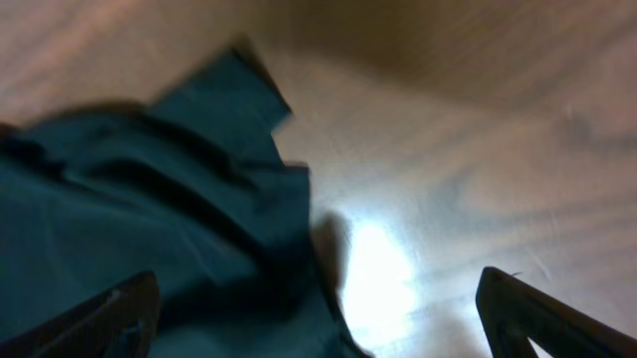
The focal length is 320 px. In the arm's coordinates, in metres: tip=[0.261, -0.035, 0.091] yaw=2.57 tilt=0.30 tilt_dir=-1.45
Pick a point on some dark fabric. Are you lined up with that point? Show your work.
Dark fabric: at (157, 190)
Where the gripper would land: (349, 201)
Offset right in the image ≈ -0.118 m
Offset up in the image ≈ 0.004 m
Image right, in the arm's axes = (cos(yaw), sin(yaw)) = (cos(2.57), sin(2.57)) = (-0.841, 0.541)
Image up, in the arm's axes = (-sin(yaw), cos(yaw)) = (-0.541, -0.841)
Move = offset right × image right + offset up × image up = -0.118 × (-0.841, 0.541) + 0.004 × (-0.541, -0.841) = (0.097, -0.067) m
Target = tip + move = (0.261, -0.035) + (0.097, -0.067) = (0.358, -0.102) m
Length of the move = √(0.097² + (-0.067)²) = 0.118 m
Lined up (within 0.02 m)? 0.118 ≥ 0.02, so no
